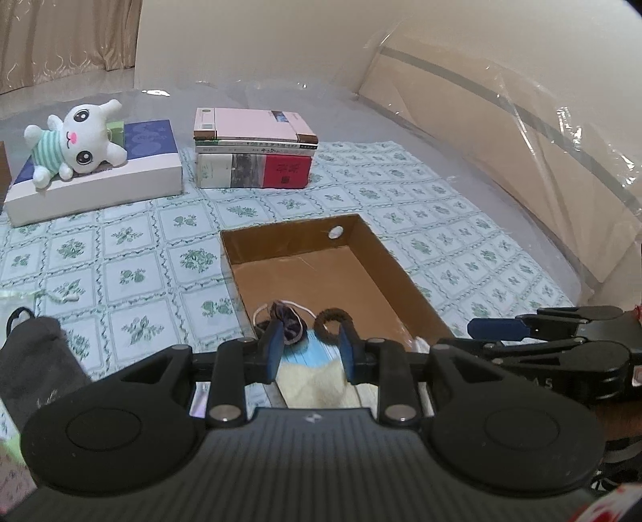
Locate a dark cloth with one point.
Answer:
(32, 361)

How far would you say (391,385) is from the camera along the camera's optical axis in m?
0.072

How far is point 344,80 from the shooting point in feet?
4.800

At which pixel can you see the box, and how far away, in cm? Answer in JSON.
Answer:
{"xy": [361, 257], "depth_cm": 46.1}

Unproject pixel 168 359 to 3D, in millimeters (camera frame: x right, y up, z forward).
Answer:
(-46, -33, 83)

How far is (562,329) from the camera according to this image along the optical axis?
15.7cm

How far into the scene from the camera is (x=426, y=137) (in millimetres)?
1201

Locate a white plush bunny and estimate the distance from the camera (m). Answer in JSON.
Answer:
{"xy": [80, 137], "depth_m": 0.345}

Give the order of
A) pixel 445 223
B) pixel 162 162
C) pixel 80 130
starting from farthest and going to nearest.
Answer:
1. pixel 445 223
2. pixel 162 162
3. pixel 80 130

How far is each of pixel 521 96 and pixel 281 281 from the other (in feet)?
3.887

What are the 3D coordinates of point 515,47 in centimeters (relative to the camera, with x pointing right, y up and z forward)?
(84.2, 86.4, 80.0)

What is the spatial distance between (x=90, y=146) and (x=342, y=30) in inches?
54.88

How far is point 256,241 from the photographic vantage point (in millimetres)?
395

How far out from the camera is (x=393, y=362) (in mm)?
86

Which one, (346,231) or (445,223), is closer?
(346,231)

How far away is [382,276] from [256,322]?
191mm

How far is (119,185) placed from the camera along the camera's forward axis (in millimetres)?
418

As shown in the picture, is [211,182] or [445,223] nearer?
[211,182]

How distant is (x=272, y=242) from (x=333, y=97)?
1196 mm

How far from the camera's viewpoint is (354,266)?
45.8 centimetres
